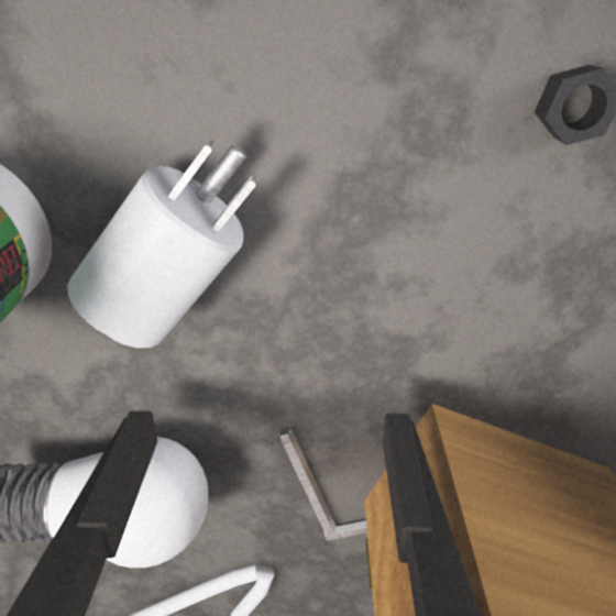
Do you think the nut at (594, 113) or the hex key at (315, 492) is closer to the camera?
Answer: the nut
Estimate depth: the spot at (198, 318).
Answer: approximately 17.4 centimetres
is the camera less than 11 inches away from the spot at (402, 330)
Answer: yes
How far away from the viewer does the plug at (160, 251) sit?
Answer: approximately 13.0 centimetres
